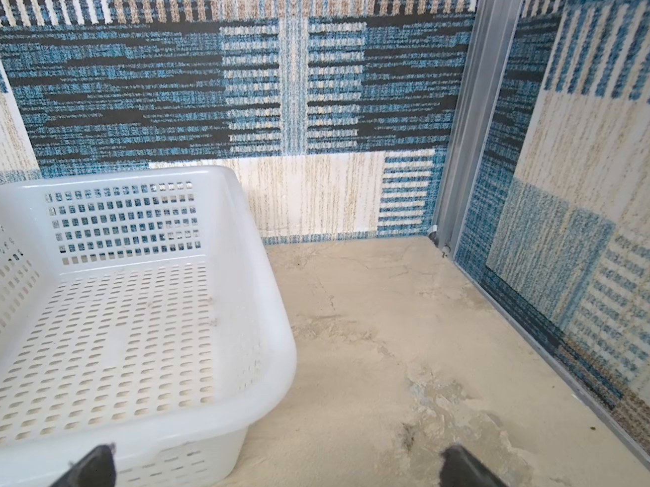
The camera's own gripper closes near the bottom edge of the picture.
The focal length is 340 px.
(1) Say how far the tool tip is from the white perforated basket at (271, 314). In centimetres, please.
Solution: 10.3
